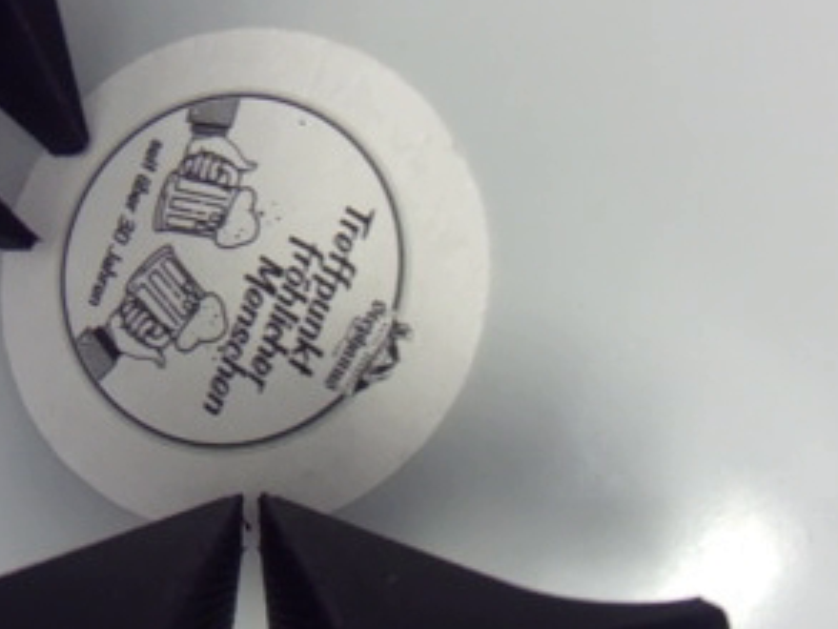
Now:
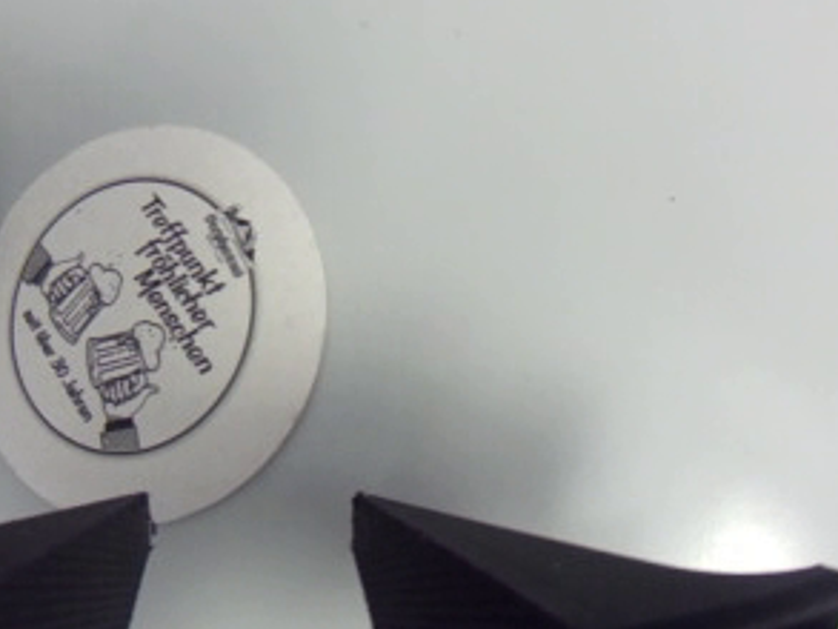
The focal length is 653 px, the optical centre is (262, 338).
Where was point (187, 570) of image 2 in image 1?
hidden
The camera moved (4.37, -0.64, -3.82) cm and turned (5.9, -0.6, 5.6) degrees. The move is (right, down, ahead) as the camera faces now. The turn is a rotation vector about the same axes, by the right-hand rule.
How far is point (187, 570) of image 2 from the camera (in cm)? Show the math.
Same point in image 1: hidden, so can't triangulate
Depth by eye ≈ 14.9 cm
